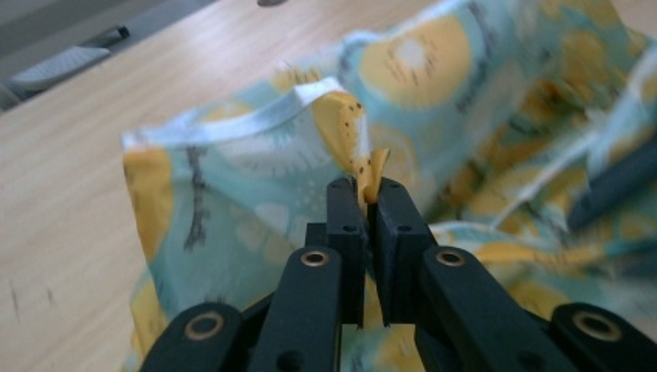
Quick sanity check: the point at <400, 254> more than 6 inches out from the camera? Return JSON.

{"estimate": false}

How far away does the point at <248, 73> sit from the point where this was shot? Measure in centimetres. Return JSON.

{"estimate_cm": 36.7}

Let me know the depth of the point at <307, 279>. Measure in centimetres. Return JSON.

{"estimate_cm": 6.1}

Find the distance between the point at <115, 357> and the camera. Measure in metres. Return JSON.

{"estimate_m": 0.199}

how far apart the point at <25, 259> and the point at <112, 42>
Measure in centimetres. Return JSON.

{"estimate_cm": 194.1}

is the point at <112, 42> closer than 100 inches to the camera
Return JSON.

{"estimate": true}

